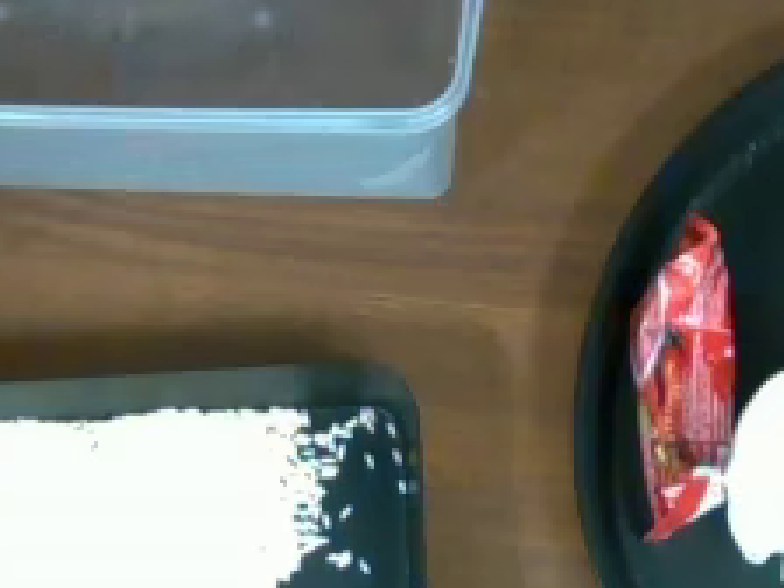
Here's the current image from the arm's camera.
(1) Is the red snack wrapper narrow enough to fit between the fingers when they open to 2 centimeters?
A) Yes
B) No
Solution: B
(2) hey, quick one: which side does the red snack wrapper need to scoot toward to be centred horizontally in the picture?
A) left
B) right
Solution: A
